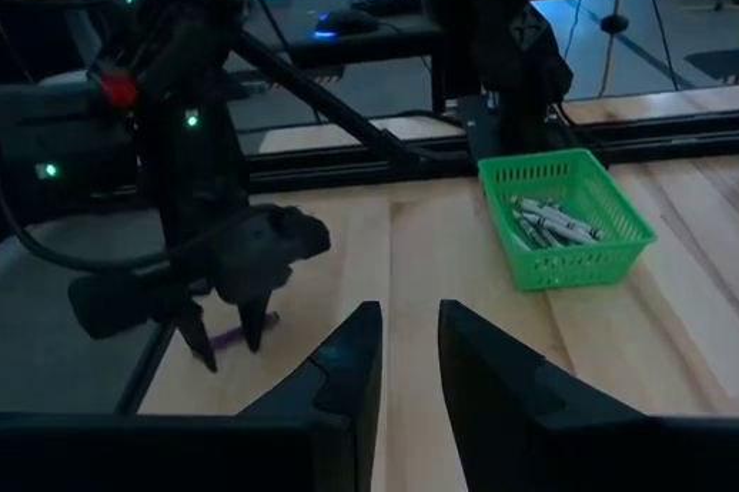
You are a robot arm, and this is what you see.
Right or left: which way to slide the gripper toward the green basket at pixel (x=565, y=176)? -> Right
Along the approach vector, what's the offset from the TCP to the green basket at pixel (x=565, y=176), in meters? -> 0.379 meters
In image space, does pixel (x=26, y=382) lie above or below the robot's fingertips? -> Below
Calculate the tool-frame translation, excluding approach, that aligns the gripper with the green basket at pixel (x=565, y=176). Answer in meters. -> Right: 0.195 meters, then down: 0.054 meters
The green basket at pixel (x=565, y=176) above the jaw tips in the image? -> Yes
